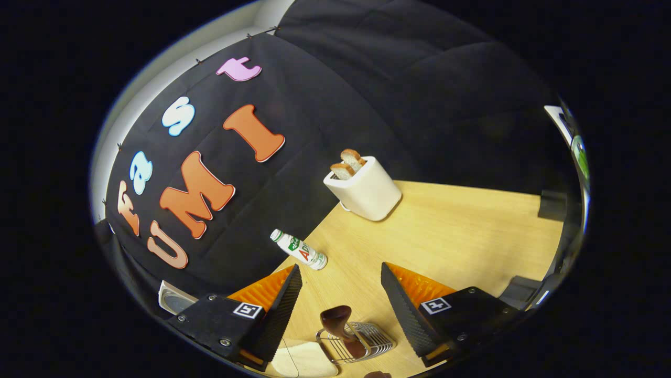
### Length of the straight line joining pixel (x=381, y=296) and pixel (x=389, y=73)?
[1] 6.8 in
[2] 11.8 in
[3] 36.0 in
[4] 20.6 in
3

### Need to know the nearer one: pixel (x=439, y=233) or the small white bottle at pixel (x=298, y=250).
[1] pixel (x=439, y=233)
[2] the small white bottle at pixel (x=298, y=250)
1

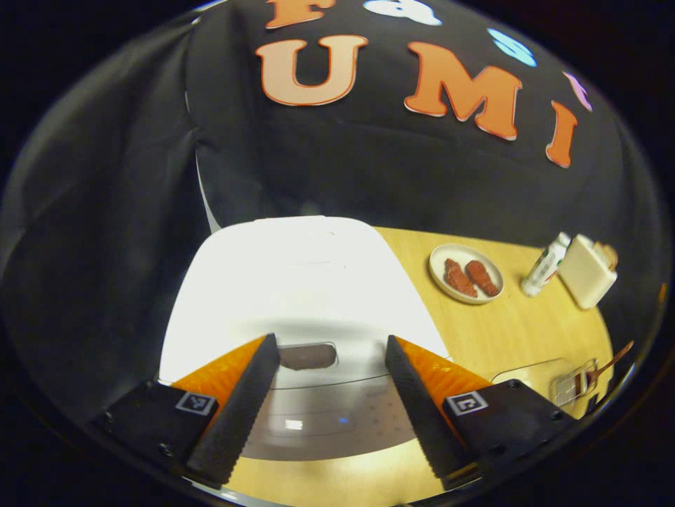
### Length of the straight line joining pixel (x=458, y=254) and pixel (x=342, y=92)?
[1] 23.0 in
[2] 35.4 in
1

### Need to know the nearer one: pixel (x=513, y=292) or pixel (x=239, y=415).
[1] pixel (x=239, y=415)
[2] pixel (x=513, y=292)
1

